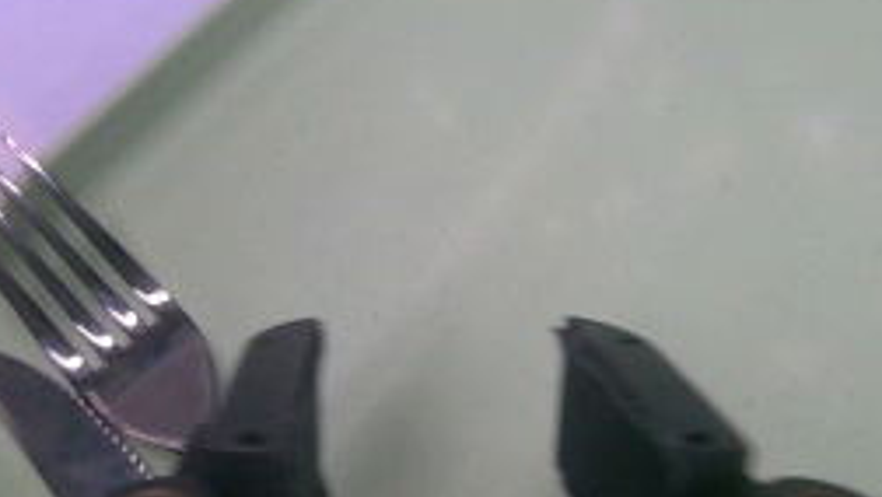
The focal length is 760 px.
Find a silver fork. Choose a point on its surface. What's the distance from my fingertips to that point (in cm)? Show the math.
Where the fingertips would meet: pixel (434, 383), depth: about 11.2 cm
Silver fork: pixel (138, 365), depth: about 14.1 cm
Forward = object depth - fingertip depth = 14.1 - 11.2 = 2.9 cm
Right of the fingertips: about -5.2 cm
Down from the fingertips: about -0.2 cm
Total distance = sqrt(forward^2 + right^2 + down^2) = sqrt(2.9^2 + (-5.2)^2 + (-0.2)^2) = 6.0 cm
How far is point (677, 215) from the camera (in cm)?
15.0
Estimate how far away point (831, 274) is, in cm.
14.5
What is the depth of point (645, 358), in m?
0.090
